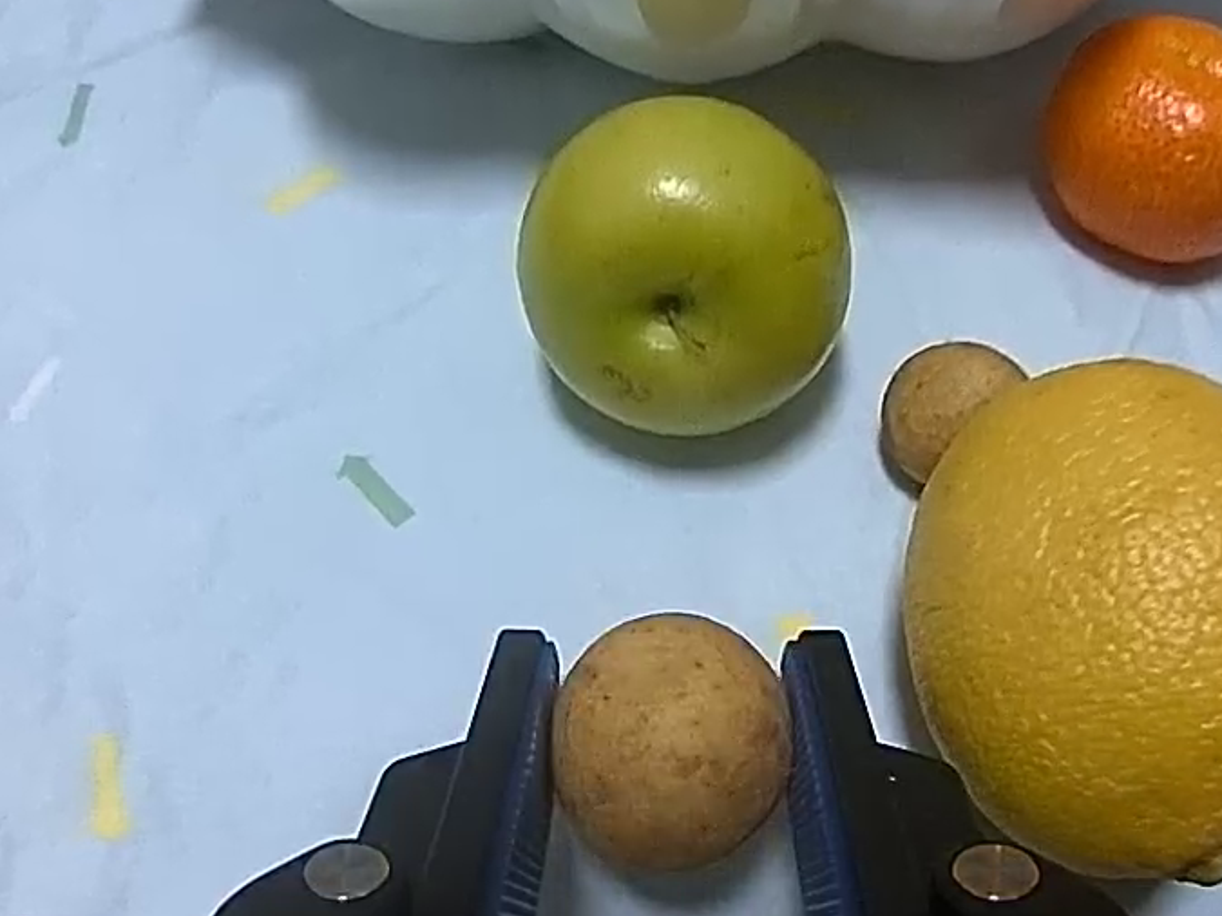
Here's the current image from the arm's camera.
(1) When the wrist drifts left in the image from above the green apple, is it going away from or toward the small tan fruit at x=936, y=388?
Solution: away from
(2) Which half, bottom or top, does the small tan fruit at x=936, y=388 occupy after the frame is given a three-quarter turn anticlockwise?
Solution: bottom
